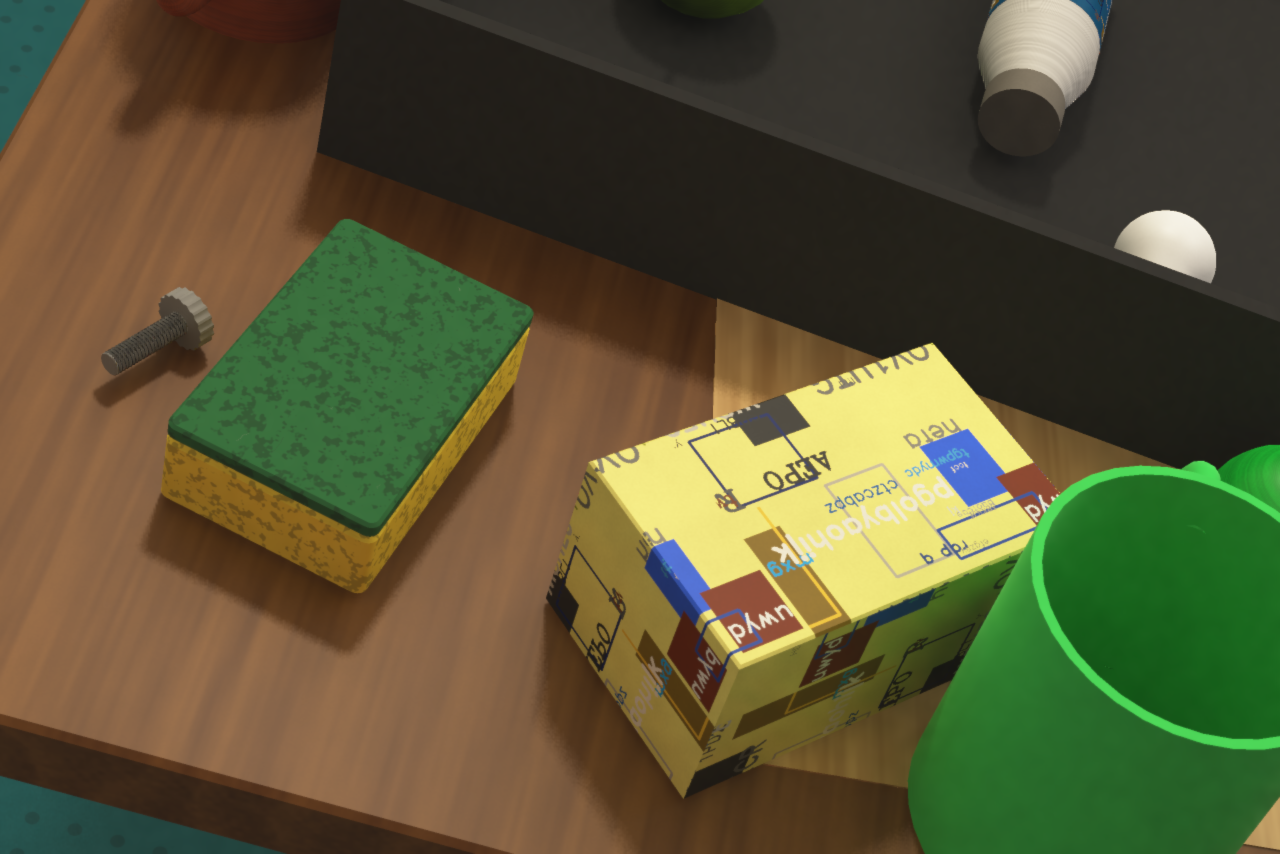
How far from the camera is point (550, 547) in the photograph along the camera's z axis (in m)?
0.714

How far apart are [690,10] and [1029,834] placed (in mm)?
371

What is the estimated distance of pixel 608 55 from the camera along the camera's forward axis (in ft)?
2.850

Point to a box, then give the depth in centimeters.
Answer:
[795,562], 64.5 centimeters

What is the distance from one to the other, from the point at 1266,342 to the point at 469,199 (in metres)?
0.266

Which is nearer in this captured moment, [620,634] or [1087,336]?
[620,634]

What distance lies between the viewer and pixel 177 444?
67.5cm

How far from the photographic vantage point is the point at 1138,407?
0.782m

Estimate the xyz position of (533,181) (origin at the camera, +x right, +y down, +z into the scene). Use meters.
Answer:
(-0.035, -0.082, 0.787)

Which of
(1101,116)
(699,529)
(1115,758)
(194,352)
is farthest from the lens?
(1101,116)

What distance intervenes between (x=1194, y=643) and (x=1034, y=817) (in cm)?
8.8

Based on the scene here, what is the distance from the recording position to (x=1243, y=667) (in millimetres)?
667

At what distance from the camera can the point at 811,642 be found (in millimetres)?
631

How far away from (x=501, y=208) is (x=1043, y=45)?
0.215 meters

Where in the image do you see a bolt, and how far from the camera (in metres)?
(172, 326), 0.722 metres

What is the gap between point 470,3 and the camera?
87.1cm

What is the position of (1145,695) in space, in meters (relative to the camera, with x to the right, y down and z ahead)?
(0.150, 0.080, 0.702)

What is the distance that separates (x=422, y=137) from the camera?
78.8cm

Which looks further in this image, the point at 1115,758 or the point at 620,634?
the point at 620,634
